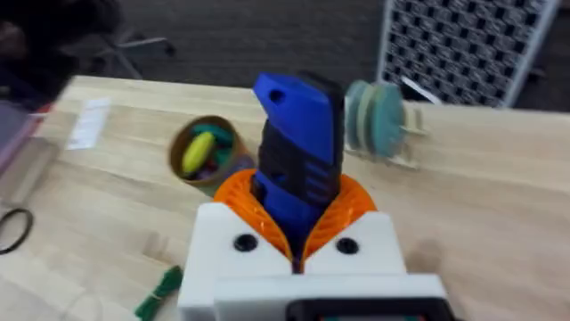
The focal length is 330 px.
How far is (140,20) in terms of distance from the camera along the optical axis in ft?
9.361

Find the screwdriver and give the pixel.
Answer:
(298, 147)

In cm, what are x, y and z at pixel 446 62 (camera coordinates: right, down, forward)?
(75.5, -44.6, 155.8)

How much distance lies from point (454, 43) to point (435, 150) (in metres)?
1.148

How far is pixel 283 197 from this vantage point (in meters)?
0.160

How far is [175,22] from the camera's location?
2.693 m

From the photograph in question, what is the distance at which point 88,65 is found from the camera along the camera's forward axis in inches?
92.41

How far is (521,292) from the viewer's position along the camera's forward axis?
1.419 ft

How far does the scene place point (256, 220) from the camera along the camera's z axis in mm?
144

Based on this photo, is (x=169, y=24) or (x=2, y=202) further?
(x=169, y=24)

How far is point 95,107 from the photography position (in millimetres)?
896

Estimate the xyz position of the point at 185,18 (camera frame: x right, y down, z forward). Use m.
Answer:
(-0.852, -1.135, 2.682)

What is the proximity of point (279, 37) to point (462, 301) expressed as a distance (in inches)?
83.11

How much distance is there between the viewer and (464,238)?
0.484m

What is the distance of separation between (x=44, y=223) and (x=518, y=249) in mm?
917

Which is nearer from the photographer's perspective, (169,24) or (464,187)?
(464,187)

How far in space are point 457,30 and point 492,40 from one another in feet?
0.501
